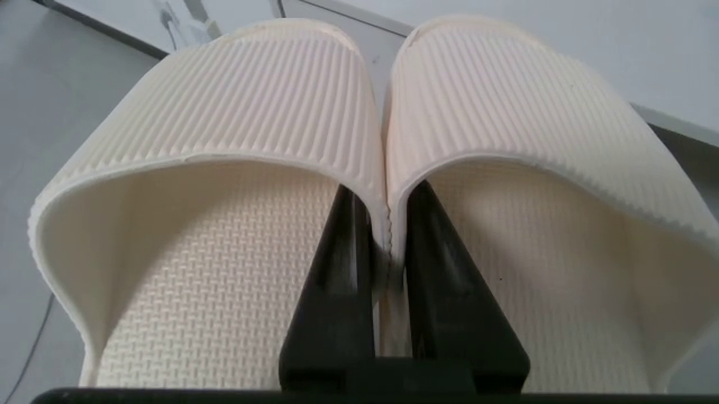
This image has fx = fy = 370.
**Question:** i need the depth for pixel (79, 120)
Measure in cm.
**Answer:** about 123.9 centimetres

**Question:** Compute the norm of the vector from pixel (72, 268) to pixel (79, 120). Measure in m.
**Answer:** about 1.391 metres

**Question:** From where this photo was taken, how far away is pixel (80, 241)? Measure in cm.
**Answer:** about 16.3 centimetres

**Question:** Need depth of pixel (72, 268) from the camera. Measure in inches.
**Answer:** about 6.1 inches

